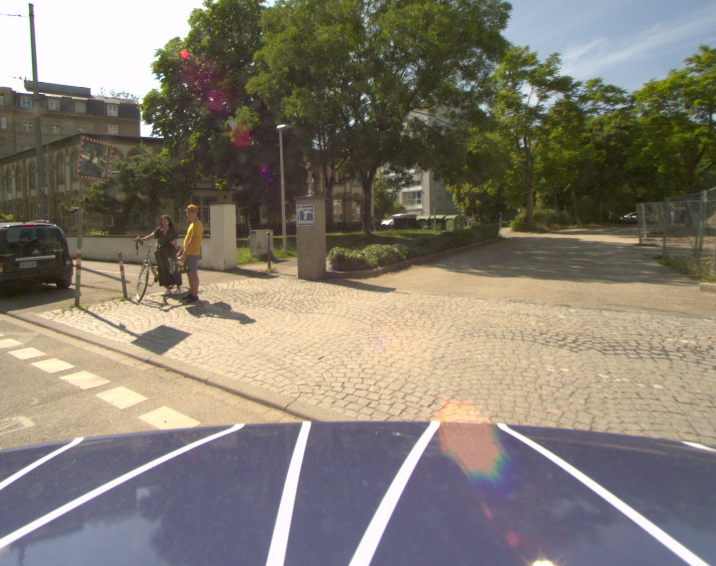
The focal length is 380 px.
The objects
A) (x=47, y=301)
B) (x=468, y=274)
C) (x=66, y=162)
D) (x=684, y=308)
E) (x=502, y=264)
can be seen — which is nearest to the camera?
(x=684, y=308)

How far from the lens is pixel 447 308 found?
6925mm

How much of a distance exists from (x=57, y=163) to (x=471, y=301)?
33219 millimetres

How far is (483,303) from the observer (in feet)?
24.0

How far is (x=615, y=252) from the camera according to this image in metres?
16.9

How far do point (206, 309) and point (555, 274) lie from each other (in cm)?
874

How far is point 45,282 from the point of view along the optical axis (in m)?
7.47

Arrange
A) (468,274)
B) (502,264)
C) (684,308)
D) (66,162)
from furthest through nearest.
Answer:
(66,162) > (502,264) > (468,274) > (684,308)

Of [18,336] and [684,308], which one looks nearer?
[18,336]

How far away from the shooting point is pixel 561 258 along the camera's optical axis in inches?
567

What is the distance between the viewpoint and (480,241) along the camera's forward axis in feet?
65.0

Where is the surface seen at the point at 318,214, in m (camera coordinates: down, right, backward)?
(-1.59, -0.97, -8.65)

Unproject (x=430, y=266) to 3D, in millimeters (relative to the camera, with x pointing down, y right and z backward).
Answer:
(-543, 2091, -11904)

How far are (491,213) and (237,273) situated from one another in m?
51.4

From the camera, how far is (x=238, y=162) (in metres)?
16.9

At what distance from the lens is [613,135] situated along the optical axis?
36.5 m

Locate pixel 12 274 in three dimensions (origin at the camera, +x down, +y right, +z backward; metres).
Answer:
(-0.13, -7.19, -7.04)

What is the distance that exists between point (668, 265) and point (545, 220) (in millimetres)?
25534

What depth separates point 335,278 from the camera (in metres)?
8.99

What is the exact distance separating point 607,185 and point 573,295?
37858 mm

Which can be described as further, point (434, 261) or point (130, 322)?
point (434, 261)

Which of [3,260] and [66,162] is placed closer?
[3,260]

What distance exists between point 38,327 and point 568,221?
143 ft
